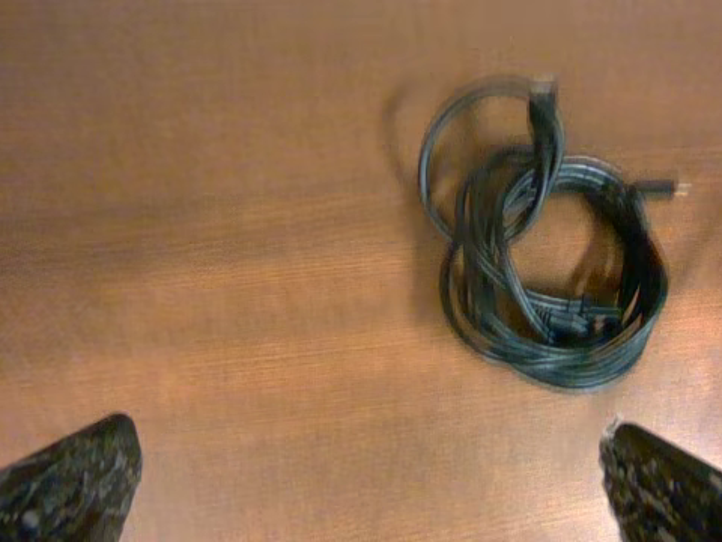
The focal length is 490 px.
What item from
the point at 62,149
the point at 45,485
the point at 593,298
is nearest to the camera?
the point at 45,485

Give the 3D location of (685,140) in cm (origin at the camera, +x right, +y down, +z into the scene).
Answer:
(21.4, -8.6, 31.0)

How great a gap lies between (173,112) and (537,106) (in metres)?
0.221

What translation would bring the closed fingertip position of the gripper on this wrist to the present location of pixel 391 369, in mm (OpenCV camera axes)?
(14, 22, 180)

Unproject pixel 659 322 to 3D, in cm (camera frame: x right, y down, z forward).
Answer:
(17.8, 3.1, 28.2)

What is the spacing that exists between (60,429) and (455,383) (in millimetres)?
215

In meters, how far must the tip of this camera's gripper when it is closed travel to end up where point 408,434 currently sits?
0.182

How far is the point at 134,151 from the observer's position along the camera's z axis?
1.006 ft

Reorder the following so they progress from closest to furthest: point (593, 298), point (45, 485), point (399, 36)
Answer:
point (45, 485) → point (593, 298) → point (399, 36)

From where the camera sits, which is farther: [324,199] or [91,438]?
[324,199]

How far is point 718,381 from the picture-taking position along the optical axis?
27.4 cm

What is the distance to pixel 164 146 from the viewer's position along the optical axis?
0.308 meters

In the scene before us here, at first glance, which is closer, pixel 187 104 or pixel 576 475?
pixel 576 475

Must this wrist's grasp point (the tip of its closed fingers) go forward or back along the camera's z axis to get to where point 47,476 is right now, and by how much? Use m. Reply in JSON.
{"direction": "back", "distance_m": 0.026}

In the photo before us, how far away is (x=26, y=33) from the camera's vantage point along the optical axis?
0.327m

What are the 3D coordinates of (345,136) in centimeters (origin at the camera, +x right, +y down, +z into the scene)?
(-1.0, -8.5, 31.0)

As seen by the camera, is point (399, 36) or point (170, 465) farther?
point (399, 36)

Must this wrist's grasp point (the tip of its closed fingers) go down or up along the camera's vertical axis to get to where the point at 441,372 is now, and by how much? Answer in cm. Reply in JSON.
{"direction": "down", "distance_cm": 2.4}

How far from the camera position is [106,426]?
85mm

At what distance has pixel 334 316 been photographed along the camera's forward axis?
0.282m

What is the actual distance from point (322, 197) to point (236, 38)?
0.128 meters

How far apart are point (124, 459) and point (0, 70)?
33.8cm

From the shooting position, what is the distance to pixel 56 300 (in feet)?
0.932

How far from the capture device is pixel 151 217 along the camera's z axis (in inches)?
11.67

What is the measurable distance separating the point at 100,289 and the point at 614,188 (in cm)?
30.3

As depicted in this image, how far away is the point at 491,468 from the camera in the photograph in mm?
263

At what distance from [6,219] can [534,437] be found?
13.02 inches
